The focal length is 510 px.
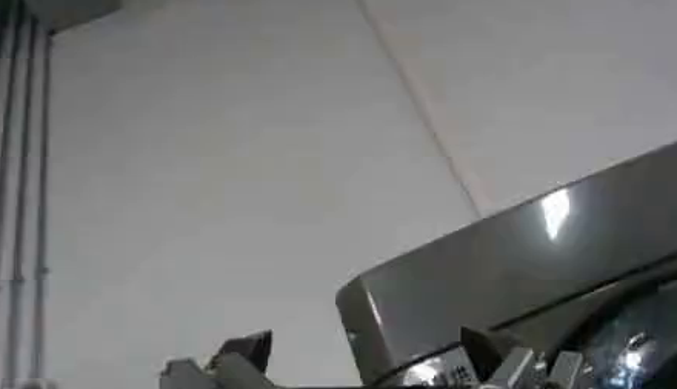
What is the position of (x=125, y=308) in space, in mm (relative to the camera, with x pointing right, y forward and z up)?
(-584, 1380, -313)

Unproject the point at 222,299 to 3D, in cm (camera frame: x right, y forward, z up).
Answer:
(-30.7, 133.3, -27.7)

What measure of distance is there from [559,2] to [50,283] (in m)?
1.838

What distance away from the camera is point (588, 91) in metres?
1.476

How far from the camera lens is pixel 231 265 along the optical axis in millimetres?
1390

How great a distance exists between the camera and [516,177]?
53.63 inches

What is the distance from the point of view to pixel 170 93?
1853 mm

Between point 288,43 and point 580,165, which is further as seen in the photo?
point 288,43

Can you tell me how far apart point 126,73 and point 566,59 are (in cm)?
156.6

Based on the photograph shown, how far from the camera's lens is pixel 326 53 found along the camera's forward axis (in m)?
1.796

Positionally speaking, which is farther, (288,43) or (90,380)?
(288,43)

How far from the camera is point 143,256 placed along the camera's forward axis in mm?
1469

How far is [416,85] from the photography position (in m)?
1.627

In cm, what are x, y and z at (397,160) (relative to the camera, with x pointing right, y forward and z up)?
(17.1, 147.3, 9.6)

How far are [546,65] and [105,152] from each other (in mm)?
1470

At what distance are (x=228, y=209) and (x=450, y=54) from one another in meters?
0.868

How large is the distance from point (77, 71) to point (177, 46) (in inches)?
16.78

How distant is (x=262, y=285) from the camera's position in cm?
133.3

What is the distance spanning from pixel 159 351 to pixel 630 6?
5.738 ft

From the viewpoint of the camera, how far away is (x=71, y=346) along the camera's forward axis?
1.347m
